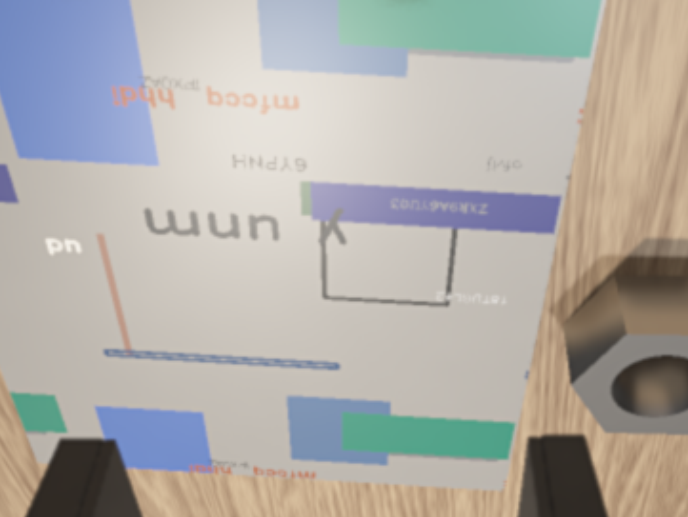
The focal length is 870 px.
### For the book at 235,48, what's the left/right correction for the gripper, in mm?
22 millimetres to the left, approximately.

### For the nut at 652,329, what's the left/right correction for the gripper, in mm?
69 millimetres to the right, approximately.

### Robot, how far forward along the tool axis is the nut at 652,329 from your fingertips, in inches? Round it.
3 inches more.

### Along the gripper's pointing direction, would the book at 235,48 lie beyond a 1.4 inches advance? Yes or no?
Yes.

